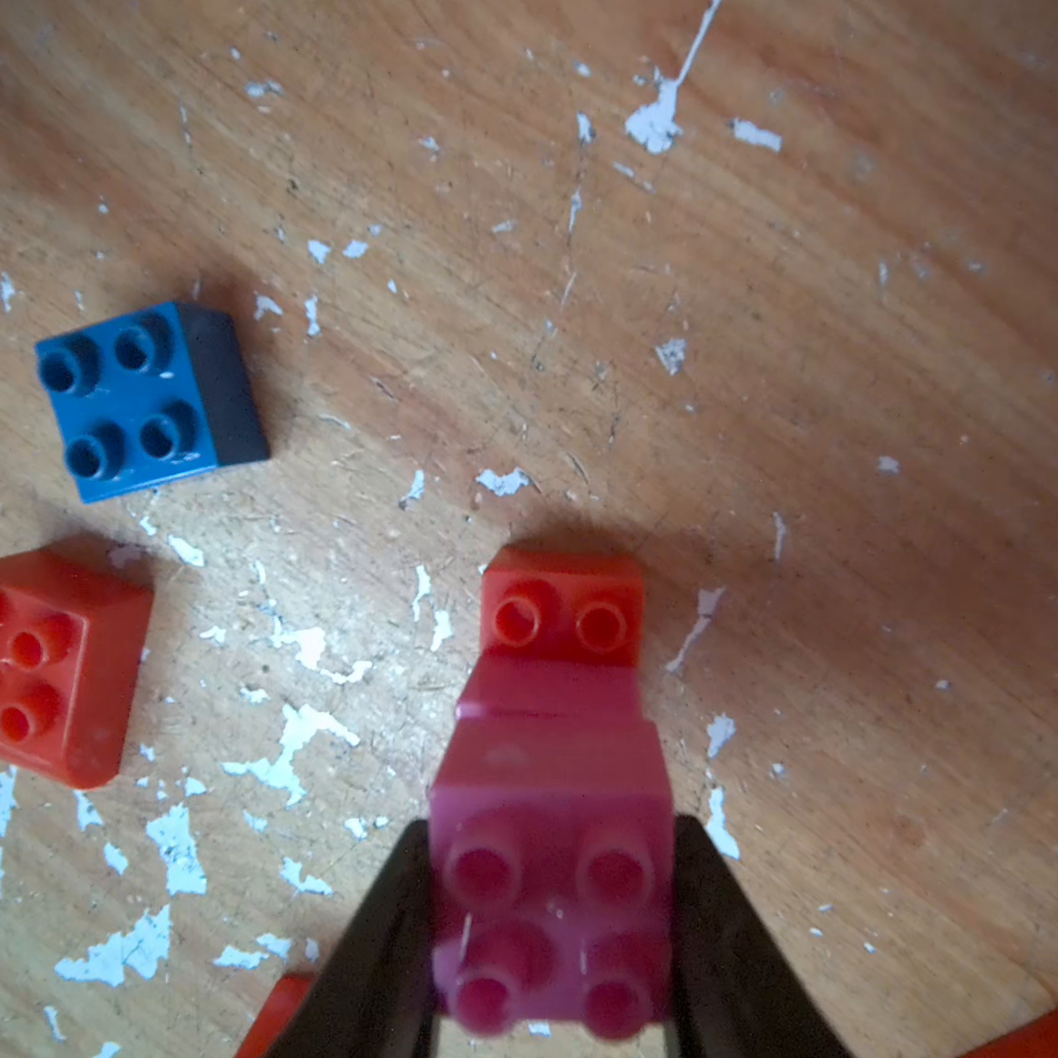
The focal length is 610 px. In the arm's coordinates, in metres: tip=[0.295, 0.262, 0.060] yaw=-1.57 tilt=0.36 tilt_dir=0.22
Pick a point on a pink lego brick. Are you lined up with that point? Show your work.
Pink lego brick: pixel (551, 914)
Where the gripper would land: (558, 852)
Error right in the image ≈ 0.001 m
Error up in the image ≈ 0.008 m (measured parallel to the ground, though from here the point appears below the landing spot)
Image right, in the arm's axes = (cos(yaw), sin(yaw)) = (cos(-1.57), sin(-1.57)) = (0.001, -1.000)
Image up, in the arm's axes = (-sin(yaw), cos(yaw)) = (1.000, 0.001)
Move = error right × image right + error up × image up = 0.001 × (0.001, -1.000) + 0.008 × (1.000, 0.001) = (0.008, -0.001) m
Goal = tip + move = (0.295, 0.262) + (0.008, -0.001) = (0.303, 0.261) m
Distance to move = √(0.008² + (-0.001)²) = 0.008 m
Lined up (within 0.02 m)? 0.008 < 0.02, so yes
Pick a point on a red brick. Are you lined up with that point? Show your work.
Red brick: pixel (560, 613)
Where the gripper would land: (558, 852)
Error right in the image ≈ -0.001 m
Error up in the image ≈ 0.029 m
Image right, in the arm's axes = (cos(yaw), sin(yaw)) = (cos(-1.57), sin(-1.57)) = (0.001, -1.000)
Image up, in the arm's axes = (-sin(yaw), cos(yaw)) = (1.000, 0.001)
Move = error right × image right + error up × image up = -0.001 × (0.001, -1.000) + 0.029 × (1.000, 0.001) = (0.029, 0.001) m
Goal = tip + move = (0.295, 0.262) + (0.029, 0.001) = (0.324, 0.263) m
Distance to move = √(0.029² + 0.001²) = 0.029 m
Lined up (within 0.02 m)? 0.029 ≥ 0.02, so no
